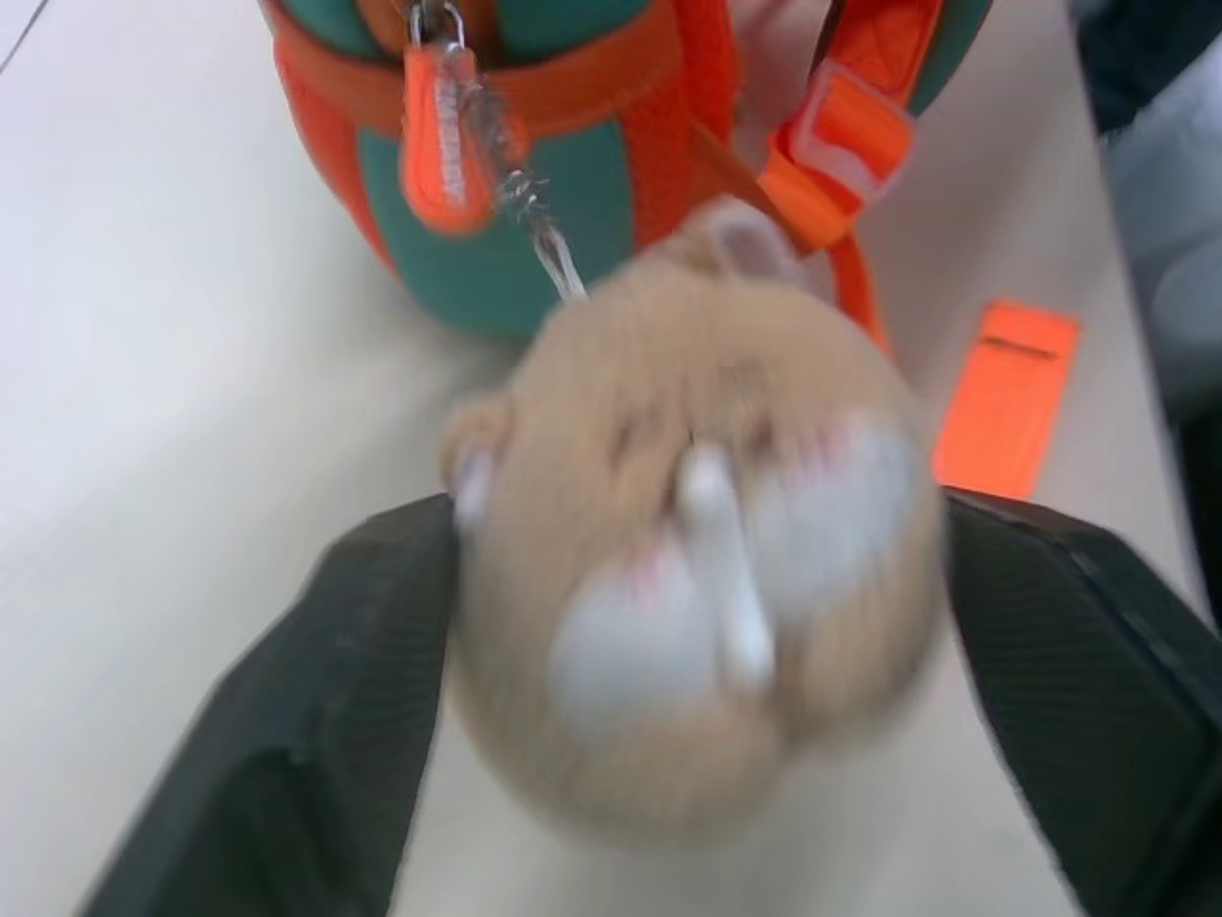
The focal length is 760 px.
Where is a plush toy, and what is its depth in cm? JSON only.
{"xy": [697, 501], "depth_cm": 8.1}
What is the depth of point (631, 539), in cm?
8.2
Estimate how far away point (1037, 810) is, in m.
0.075
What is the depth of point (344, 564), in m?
0.074
